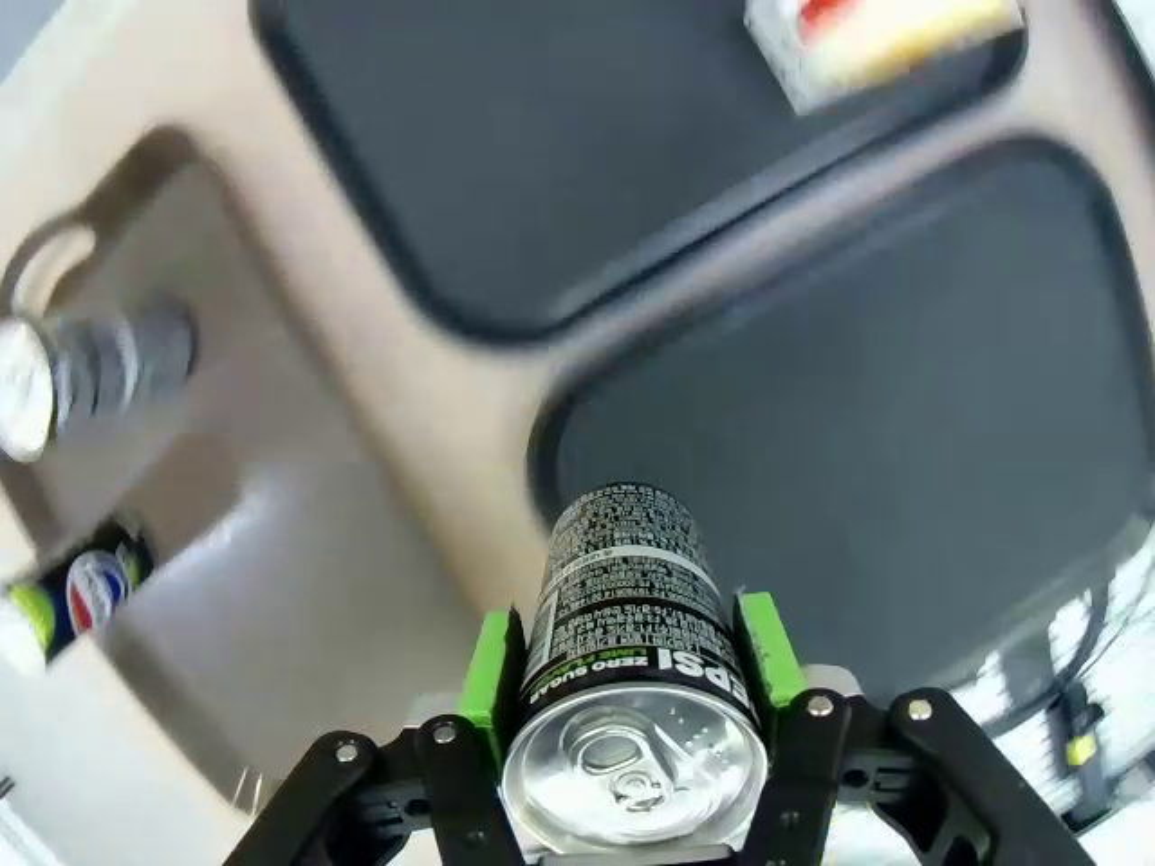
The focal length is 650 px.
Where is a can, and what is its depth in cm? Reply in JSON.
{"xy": [636, 749], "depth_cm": 10.6}
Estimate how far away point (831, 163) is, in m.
0.260
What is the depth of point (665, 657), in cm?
10.8
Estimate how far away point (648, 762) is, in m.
0.105
